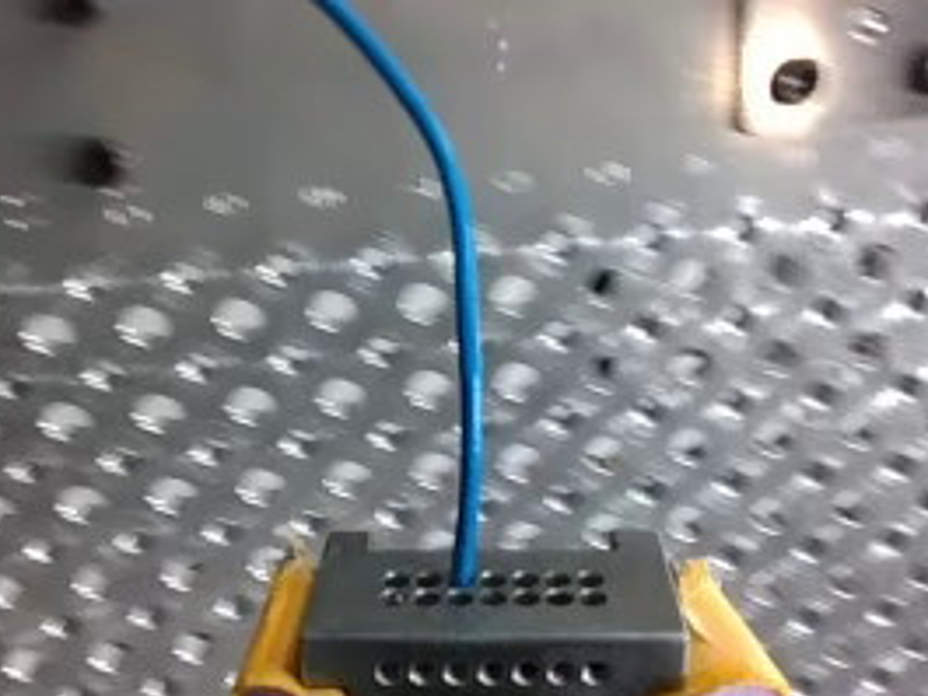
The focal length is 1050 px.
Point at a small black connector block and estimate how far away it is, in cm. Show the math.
Location: (565, 631)
Edge pixels: (306, 619), (681, 619)
Apparent span = 681 - 306 = 375 px
Actual span ≈ 4.1 cm
Distance from the camera = focal length × actual span / apparent span = 1050 × 4.1 / 375 = 11.5 cm
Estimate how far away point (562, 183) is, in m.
0.222
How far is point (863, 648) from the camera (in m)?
0.269
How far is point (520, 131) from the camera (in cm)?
21.8
